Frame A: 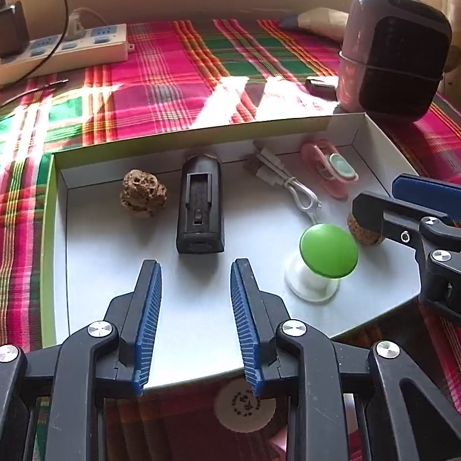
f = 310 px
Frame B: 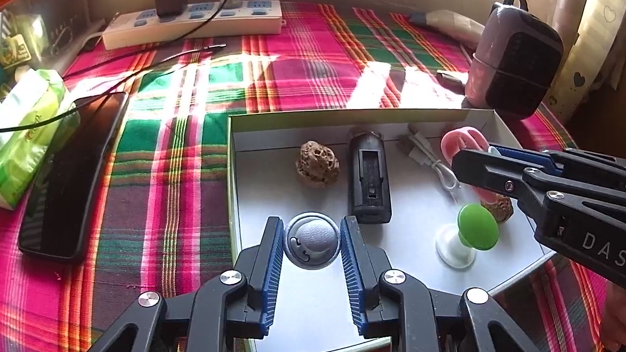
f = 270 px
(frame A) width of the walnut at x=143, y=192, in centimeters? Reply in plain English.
2.8 centimeters wide.
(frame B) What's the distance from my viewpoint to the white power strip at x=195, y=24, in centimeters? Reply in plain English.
Somewhere near 29.6 centimeters.
